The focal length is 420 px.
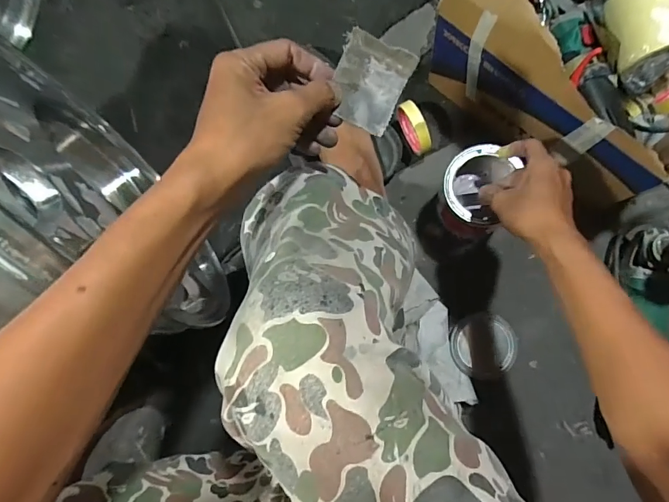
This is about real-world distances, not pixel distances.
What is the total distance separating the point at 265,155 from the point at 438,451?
199 millimetres

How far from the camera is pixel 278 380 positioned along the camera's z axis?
21.0 cm

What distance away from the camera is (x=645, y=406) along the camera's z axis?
0.296 m

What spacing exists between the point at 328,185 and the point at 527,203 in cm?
21.1

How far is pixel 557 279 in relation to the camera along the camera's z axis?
14.73 inches

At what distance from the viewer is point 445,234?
0.643m

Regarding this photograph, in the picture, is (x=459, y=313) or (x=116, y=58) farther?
(x=116, y=58)

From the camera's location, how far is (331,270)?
244 millimetres

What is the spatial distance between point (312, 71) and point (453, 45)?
320 millimetres

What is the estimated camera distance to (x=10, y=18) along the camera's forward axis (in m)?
0.788

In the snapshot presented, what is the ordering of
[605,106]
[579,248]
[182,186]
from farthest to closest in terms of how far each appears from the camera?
1. [605,106]
2. [579,248]
3. [182,186]

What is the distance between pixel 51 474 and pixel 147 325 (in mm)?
81

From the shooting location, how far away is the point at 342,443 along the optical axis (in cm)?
21.2

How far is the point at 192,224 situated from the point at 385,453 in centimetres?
16.2

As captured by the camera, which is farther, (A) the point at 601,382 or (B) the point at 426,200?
(B) the point at 426,200

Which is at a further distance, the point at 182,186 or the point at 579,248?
the point at 579,248

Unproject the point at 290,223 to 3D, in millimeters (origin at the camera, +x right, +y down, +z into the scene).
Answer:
(-28, -18, 280)

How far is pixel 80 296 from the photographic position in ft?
0.698

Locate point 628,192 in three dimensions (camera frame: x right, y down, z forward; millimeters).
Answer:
(376, -74, 520)

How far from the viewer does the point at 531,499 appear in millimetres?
584

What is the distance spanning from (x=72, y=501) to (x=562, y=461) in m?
0.594

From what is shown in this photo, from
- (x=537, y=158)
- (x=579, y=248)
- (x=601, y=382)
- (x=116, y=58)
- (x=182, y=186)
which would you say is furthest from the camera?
(x=116, y=58)

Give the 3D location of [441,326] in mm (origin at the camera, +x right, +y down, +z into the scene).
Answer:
(160, 113, 619)
